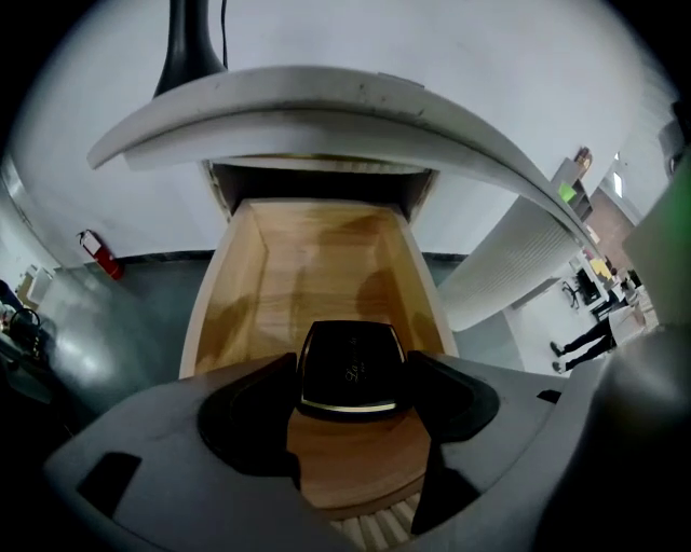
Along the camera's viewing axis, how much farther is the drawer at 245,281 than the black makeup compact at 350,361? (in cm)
8.8 centimeters more distance.

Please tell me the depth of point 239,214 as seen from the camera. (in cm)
Maybe 17.6 centimeters.

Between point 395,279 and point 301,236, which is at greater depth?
Point 301,236 is further away.

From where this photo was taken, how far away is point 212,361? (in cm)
Looks like 10.8 centimeters.

